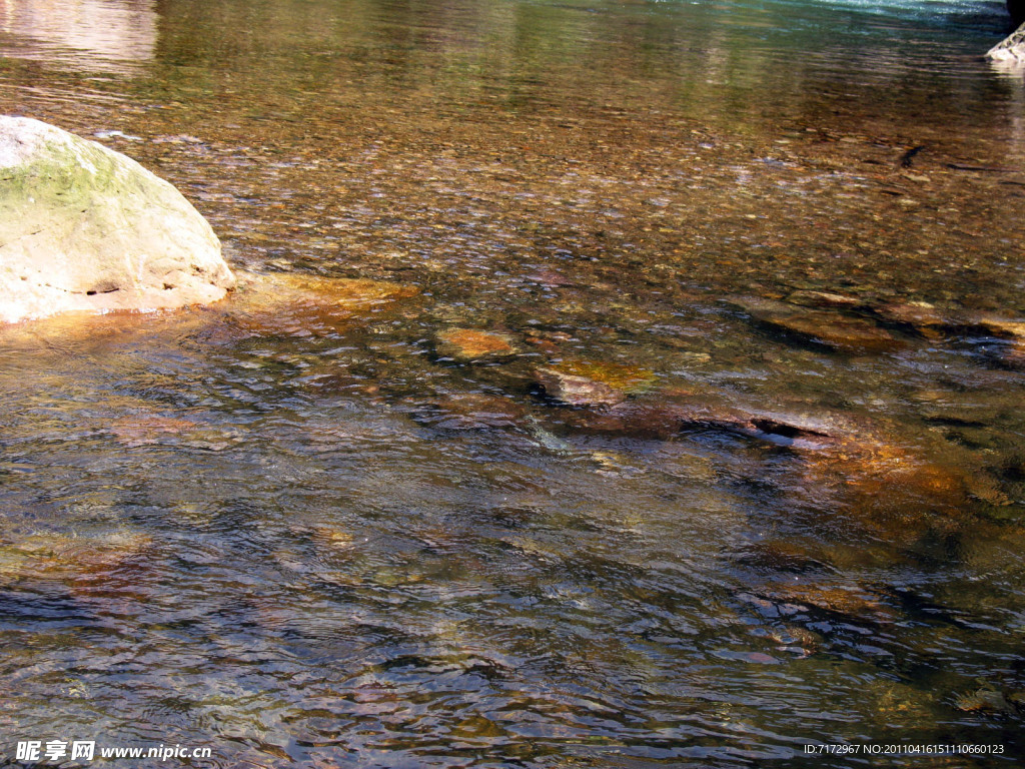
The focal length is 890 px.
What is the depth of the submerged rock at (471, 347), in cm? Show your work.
Opposite edges: (436, 346), (514, 347)
Physical size ≈ 38.8 cm
Size in the image = √((514 − 436)² + (347 − 346)²) = 78 px
Distance = focal length × physical size ÷ size in the image = 890 × 38.8 ÷ 78 = 442.7 cm
